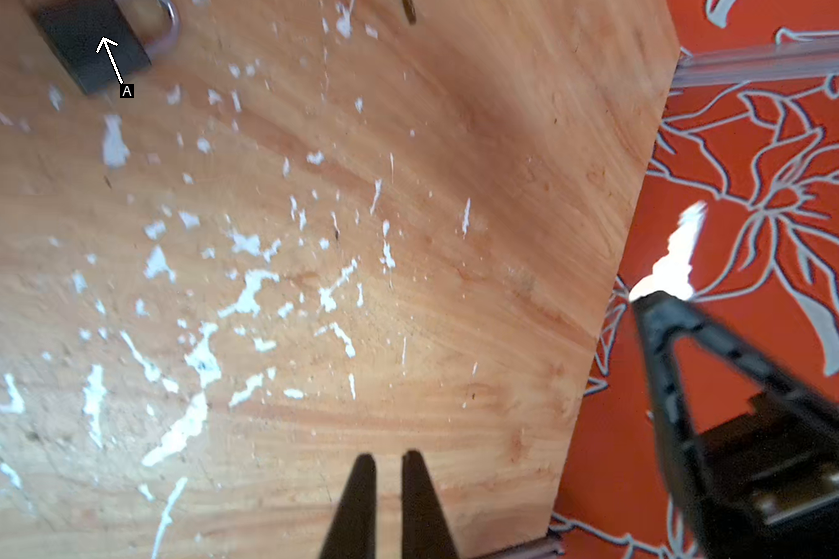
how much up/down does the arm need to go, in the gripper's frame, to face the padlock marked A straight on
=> 7.8 centimeters up
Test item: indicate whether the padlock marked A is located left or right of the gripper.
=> Left
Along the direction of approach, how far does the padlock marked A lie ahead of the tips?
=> Approx. 12.1 centimeters
